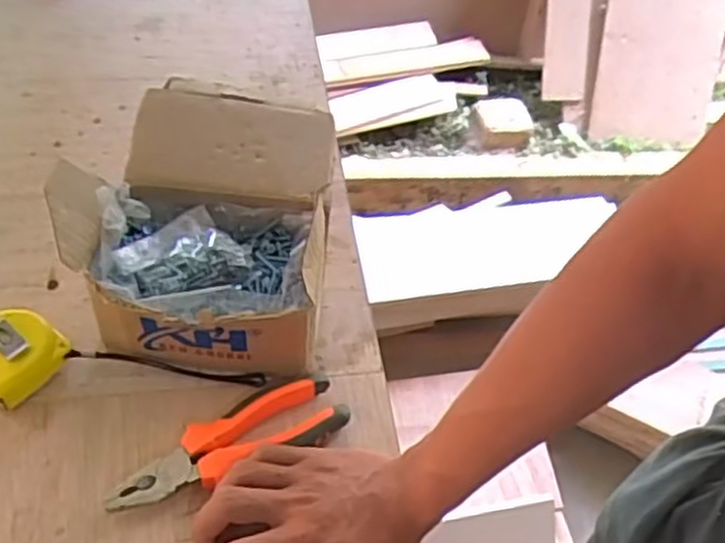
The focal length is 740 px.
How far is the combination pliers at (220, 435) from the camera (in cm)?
52.8
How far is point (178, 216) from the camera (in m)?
0.54
